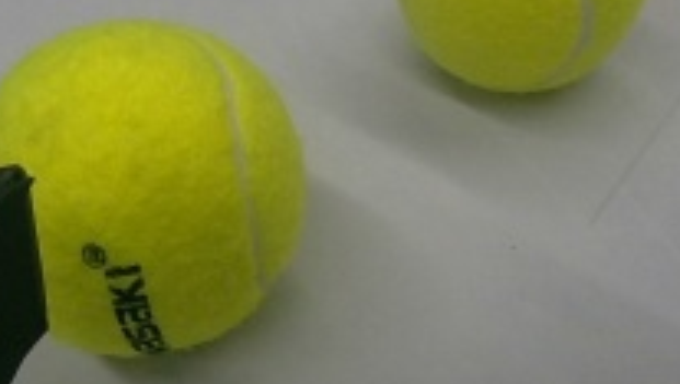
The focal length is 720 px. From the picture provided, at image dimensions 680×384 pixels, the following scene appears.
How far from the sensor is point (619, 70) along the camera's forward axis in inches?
8.42

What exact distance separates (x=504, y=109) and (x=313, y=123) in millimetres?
55

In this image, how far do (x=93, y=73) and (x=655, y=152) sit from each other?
14.6 cm

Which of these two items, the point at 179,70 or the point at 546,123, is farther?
the point at 546,123

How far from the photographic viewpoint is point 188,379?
0.493ft

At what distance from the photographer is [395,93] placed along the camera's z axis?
21.0 cm

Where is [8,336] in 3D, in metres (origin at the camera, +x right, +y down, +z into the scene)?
(-0.038, 0.016, 0.081)

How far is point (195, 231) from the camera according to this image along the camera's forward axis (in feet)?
0.380

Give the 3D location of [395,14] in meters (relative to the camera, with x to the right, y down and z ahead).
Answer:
(0.019, -0.060, 0.238)

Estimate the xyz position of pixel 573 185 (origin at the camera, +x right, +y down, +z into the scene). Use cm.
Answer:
(6.0, -0.2, 18.4)

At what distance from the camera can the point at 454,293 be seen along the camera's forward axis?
16.3 cm

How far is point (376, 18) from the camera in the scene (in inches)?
9.30

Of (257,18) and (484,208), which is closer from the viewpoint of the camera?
(484,208)

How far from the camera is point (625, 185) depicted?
0.183 meters

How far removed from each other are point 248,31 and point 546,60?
0.333ft

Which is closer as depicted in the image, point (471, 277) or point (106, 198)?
point (106, 198)

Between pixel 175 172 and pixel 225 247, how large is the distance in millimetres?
16

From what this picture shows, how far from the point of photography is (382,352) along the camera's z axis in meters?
0.154

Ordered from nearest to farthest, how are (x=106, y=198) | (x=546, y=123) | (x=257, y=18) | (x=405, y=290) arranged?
(x=106, y=198)
(x=405, y=290)
(x=546, y=123)
(x=257, y=18)

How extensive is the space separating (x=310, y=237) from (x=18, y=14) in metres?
0.146

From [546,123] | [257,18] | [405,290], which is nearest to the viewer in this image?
[405,290]

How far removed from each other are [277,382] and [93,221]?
58 millimetres

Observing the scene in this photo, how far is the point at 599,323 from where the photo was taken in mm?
156
